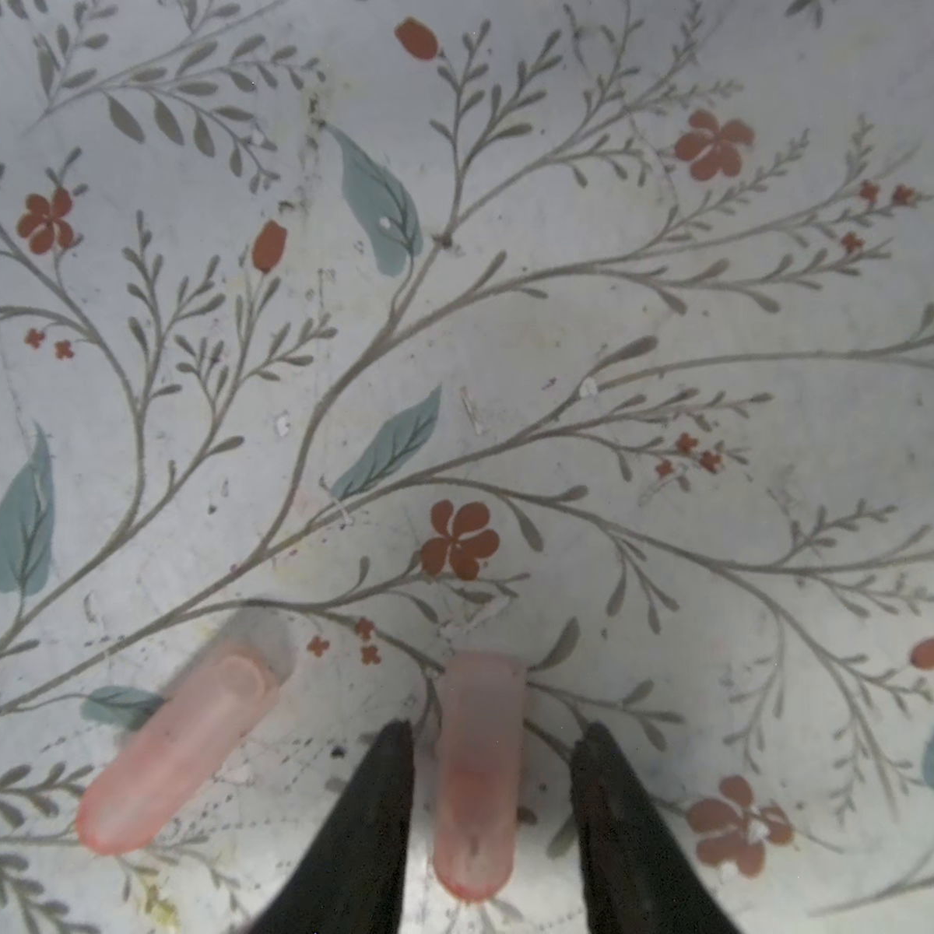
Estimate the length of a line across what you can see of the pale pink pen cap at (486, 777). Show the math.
True size: about 1.6 cm
Edges: (438, 775), (519, 779)
Apparent size = sqrt((519 - 438)^2 + (779 - 775)^2) = 81 px
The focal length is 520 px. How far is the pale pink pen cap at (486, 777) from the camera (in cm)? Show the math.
Depth = focal length * true size / apparent size = 520 * 1.6 / 81 = 10.3 cm
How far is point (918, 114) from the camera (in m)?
0.103
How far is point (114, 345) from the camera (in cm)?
10.8
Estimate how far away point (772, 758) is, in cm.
10.2
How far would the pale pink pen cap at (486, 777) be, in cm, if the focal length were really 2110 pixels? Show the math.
Depth = focal length * true size / apparent size = 2110 * 1.6 / 81 = 41.7 cm
